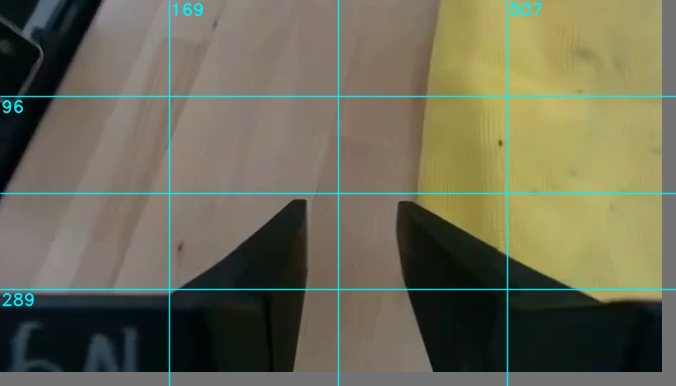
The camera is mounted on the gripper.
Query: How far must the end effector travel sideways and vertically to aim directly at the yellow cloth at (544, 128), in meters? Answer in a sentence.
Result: To aim the arm at the yellow cloth at (544, 128), jog it 0.094m to the right and 0.010m up.
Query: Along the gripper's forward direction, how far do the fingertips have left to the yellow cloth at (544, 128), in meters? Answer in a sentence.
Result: The yellow cloth at (544, 128) lies ahead of the gripper tips, along the gripper axis, by 0.071m.
